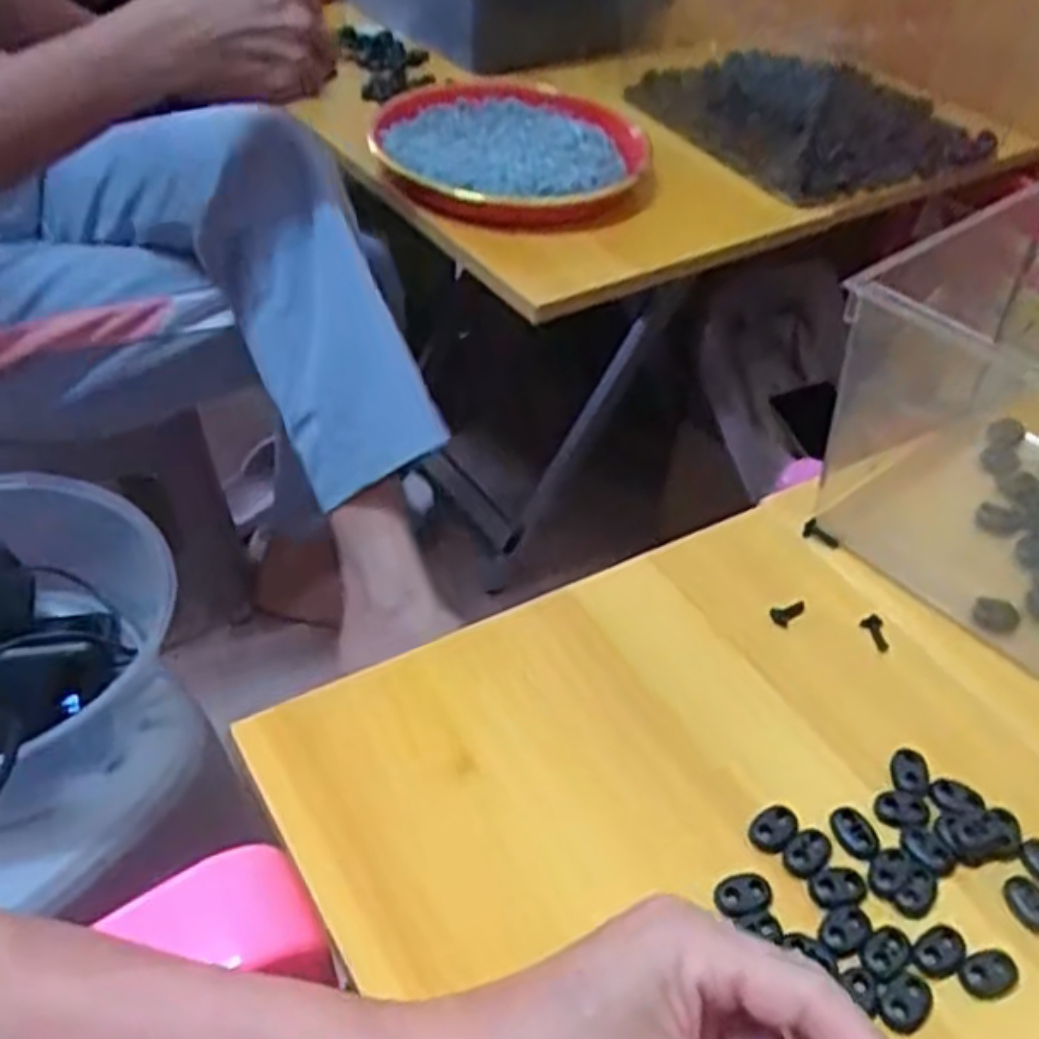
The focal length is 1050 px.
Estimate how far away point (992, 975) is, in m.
0.374
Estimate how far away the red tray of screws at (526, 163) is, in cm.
84.7
